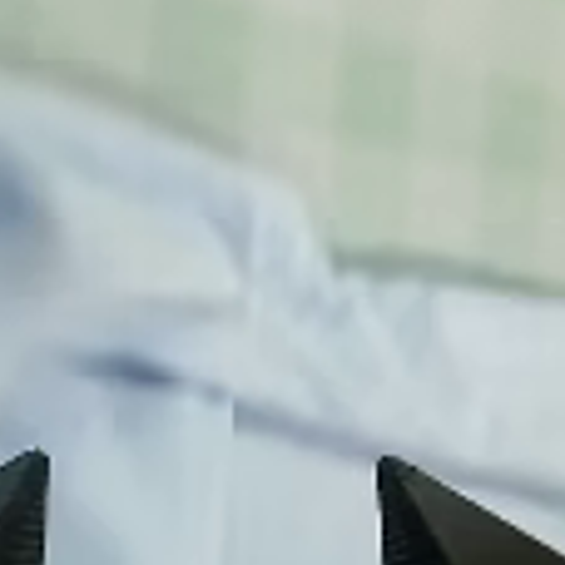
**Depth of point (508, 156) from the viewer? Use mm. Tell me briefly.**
Roughly 466 mm.

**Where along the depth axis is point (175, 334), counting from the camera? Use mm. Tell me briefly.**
Close to 365 mm.

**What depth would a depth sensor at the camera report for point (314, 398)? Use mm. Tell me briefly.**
Looks like 403 mm.

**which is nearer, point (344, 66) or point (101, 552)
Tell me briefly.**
Point (101, 552) is the nearer one.

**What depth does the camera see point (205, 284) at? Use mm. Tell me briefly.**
About 372 mm from the camera.

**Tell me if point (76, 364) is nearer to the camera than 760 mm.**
yes

